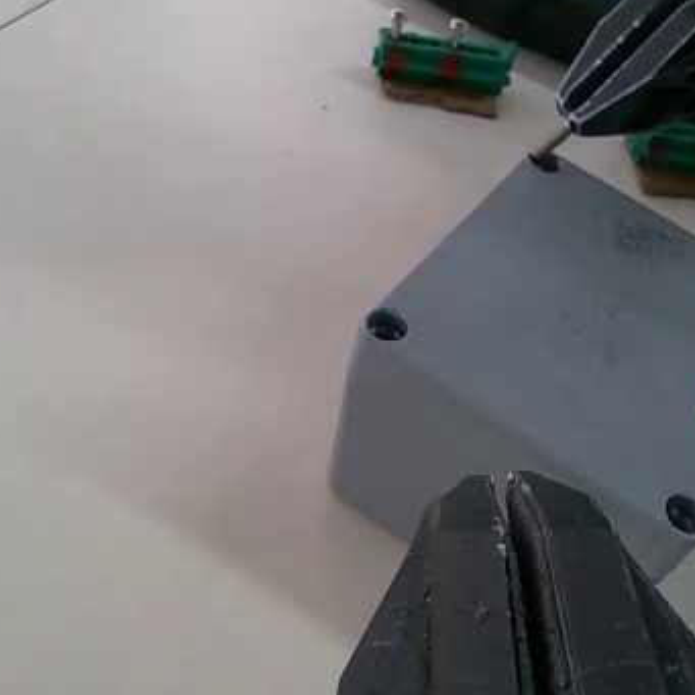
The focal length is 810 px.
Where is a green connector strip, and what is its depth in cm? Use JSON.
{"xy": [420, 60], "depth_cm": 25.8}
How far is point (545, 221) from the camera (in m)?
0.16
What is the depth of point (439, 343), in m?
0.14
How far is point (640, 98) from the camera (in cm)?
17.0
